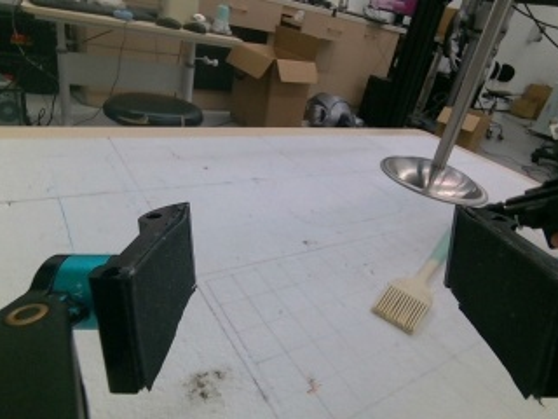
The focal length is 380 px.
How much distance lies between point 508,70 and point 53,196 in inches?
192.36

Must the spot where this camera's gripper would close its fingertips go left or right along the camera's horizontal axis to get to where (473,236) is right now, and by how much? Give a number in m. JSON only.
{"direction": "right", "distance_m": 0.036}

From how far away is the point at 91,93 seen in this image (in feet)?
6.311

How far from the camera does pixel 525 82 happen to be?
14.021ft

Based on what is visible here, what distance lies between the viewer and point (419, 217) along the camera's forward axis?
0.404 metres

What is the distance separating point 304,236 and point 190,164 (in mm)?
161

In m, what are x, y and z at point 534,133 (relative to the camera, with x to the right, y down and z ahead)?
(2.823, -0.839, 4.105)

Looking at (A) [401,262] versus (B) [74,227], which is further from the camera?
(A) [401,262]

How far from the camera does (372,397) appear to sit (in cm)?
19.8

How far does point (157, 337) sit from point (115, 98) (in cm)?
132.3

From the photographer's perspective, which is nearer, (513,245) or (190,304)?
(513,245)

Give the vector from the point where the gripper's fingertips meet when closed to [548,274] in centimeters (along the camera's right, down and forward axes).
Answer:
(3.7, 0.6, -4.6)

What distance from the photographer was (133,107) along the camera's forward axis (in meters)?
1.182

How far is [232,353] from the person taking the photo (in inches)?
8.08

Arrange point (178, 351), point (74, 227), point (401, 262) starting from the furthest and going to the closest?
1. point (401, 262)
2. point (74, 227)
3. point (178, 351)

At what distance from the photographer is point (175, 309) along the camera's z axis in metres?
0.087

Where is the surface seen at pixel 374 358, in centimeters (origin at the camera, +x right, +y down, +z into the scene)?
(5.6, 8.7, 22.1)

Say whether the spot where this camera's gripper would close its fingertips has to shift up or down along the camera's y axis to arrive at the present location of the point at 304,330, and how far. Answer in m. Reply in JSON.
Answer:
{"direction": "down", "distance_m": 0.068}

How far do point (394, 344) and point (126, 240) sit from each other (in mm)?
197

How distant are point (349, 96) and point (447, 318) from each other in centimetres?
303.9

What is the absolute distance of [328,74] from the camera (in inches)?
113.16

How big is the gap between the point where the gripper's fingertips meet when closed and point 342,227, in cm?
24.5

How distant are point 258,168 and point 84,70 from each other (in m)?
1.776

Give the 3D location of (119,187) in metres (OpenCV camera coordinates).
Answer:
(-0.142, -0.020, 0.338)

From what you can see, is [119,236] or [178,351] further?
[119,236]

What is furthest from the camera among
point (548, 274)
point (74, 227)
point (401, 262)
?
point (401, 262)

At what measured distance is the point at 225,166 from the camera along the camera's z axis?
0.422 m
